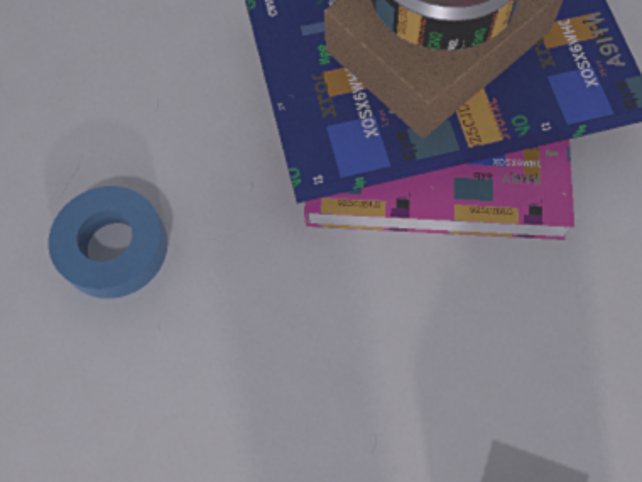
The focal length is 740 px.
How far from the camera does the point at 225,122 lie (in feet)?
1.590

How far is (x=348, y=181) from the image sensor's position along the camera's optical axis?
427mm

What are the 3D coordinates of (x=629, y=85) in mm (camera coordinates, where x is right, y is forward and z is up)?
(188, 437, 95)

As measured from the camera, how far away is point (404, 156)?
426 millimetres

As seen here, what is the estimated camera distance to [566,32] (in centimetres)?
45.3

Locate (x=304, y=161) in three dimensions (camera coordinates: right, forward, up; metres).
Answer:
(-0.009, 0.427, 0.046)

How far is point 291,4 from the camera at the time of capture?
0.468 m

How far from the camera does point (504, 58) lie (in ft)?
1.402

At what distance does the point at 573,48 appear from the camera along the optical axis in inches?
17.66

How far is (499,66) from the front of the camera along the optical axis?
432 mm

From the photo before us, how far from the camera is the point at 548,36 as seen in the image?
0.452 m

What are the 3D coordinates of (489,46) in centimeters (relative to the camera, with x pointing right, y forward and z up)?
(9.4, 40.5, 10.8)
